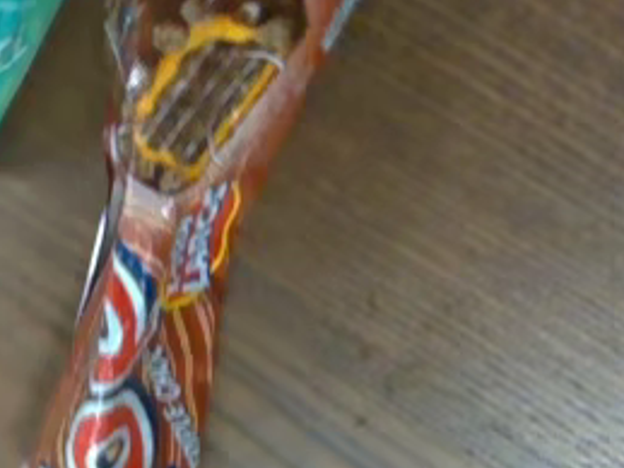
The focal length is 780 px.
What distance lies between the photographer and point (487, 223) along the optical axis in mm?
156

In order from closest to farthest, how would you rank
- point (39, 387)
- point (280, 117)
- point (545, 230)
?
point (280, 117)
point (545, 230)
point (39, 387)

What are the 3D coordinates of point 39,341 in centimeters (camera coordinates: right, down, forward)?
(-6.6, 2.6, 18.2)

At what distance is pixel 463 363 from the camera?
167 millimetres

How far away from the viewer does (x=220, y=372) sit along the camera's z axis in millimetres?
177

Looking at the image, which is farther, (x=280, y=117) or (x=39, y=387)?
(x=39, y=387)

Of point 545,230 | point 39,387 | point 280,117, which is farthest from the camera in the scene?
point 39,387

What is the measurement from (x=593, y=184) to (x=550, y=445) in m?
0.06

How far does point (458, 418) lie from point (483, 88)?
0.07 metres

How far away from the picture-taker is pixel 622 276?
6.14 inches

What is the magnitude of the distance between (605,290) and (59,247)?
0.366 feet

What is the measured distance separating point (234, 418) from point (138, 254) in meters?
0.07

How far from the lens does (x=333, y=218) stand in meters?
0.16

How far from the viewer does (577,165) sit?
0.15 m

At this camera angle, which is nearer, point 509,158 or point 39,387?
point 509,158

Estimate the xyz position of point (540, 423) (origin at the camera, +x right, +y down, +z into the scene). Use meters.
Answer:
(0.044, 0.038, 0.169)

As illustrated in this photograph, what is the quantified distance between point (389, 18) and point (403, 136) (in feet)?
0.07

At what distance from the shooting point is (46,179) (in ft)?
0.55

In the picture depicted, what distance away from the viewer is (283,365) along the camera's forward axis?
0.17 meters

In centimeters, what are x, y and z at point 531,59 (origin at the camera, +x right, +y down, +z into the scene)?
(3.6, -3.0, 14.5)

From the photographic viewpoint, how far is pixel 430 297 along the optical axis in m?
0.16

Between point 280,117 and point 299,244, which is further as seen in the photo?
point 299,244

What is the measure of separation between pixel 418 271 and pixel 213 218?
0.04 meters
